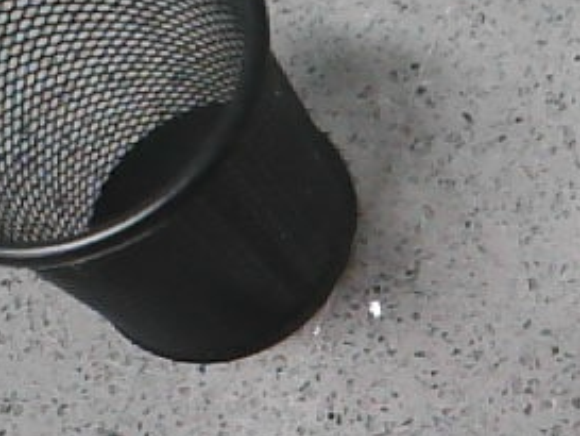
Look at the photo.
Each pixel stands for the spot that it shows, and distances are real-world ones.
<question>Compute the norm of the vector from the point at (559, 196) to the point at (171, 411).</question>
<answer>12.4 cm.</answer>
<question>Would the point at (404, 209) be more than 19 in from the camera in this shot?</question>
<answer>Nope.</answer>
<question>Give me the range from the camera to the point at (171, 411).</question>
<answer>29.3 cm.</answer>
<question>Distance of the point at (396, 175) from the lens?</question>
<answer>30.3 cm.</answer>
